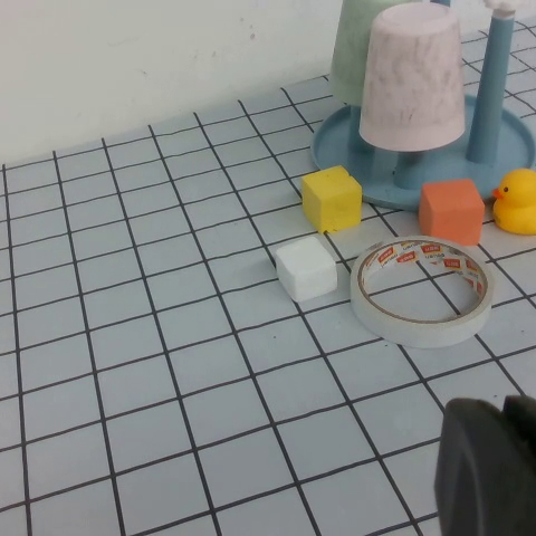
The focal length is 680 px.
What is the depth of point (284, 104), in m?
0.677
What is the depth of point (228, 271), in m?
0.494
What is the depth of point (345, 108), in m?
0.636
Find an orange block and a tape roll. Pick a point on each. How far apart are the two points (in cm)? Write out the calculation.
Orange block: pixel (451, 209), depth ≈ 47.5 cm
Tape roll: pixel (417, 334), depth ≈ 42.1 cm
Difference in the image plane ≈ 9.1 cm
Depth difference = 47.5 − 42.1 = 5.4 cm
Total distance = √(difference in the image plane² + depth difference²) = √(9.1² + 5.4²) = 10.6 cm
